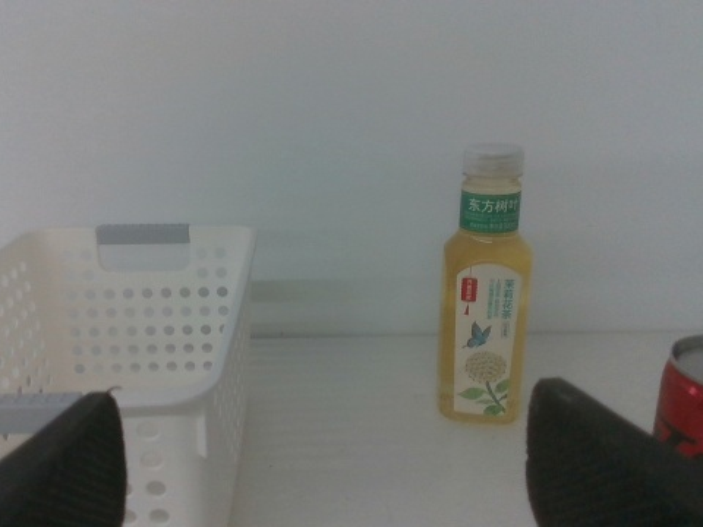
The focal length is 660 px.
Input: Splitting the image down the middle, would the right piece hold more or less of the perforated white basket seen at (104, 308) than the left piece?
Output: Less
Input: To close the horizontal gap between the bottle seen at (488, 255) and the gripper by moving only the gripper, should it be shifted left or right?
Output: Right
